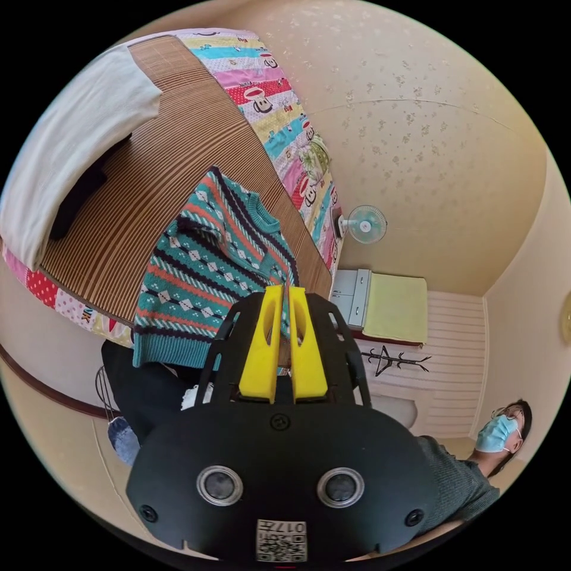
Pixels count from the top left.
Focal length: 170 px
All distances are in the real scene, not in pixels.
[request] Please compute the straight-line distance between point (358,251) and point (241,222). Reply in plain English.
[reply] The Euclidean distance from point (358,251) to point (241,222) measures 1.93m.
[request] Is point (241,161) set back farther from the camera than point (375,247)?
[reply] No.
[request] Can you see whether point (201,337) or point (358,251) is farther from the camera? Reply in plain English.
[reply] As for point (201,337) and point (358,251), the farther away is point (358,251).
[request] For this image, is point (427,257) less than 0.8m away from the camera?
[reply] No.
[request] what is the distance from camera to point (351,245) minus the distance to point (241,222)
Reply in plain English.
[reply] How much farther point (351,245) is than point (241,222) from the camera: 1.51m.
[request] How long would a straight line from point (201,337) to point (375,247) be? Reply in plain English.
[reply] Taking depth into account, point (201,337) and point (375,247) are 2.09m apart.
[request] how far point (241,161) from point (427,257)
Reply in plain English.
[reply] Point (241,161) and point (427,257) are 2.24m apart.
